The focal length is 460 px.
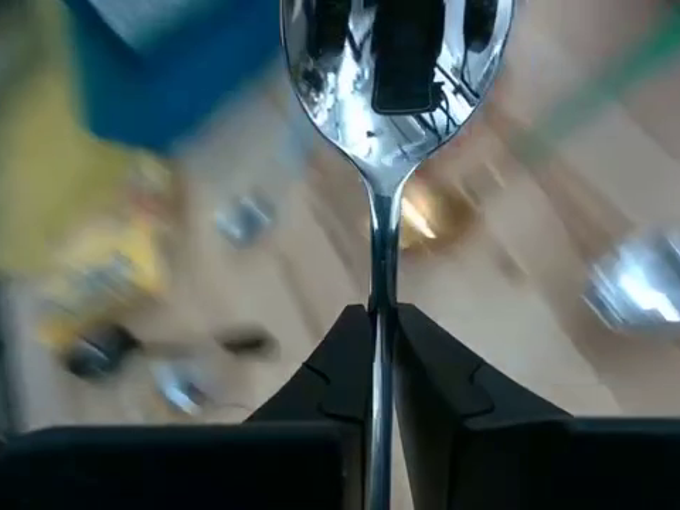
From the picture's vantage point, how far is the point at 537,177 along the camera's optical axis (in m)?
0.251

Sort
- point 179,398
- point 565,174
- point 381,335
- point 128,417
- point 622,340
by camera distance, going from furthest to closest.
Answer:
1. point 128,417
2. point 179,398
3. point 565,174
4. point 622,340
5. point 381,335

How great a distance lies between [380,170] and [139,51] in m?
0.457

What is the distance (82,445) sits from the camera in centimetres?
3.5

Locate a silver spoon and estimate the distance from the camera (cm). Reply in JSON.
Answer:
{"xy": [381, 57], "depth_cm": 9.6}

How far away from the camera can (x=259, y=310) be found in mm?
328

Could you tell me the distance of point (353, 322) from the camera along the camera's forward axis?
0.096m

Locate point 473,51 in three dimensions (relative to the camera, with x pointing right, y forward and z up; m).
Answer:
(0.029, 0.097, 0.043)

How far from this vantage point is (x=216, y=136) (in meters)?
0.389

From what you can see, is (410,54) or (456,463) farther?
(410,54)

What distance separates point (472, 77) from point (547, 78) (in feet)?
0.641

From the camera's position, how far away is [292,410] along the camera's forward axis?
6.2 centimetres

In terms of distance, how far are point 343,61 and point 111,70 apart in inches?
16.10

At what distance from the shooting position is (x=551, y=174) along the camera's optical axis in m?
0.248

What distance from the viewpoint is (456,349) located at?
0.082 m

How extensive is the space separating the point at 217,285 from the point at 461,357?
0.297 metres

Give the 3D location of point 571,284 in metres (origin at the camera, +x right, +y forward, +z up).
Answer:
(0.118, 0.232, -0.015)

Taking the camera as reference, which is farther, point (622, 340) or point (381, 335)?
point (622, 340)
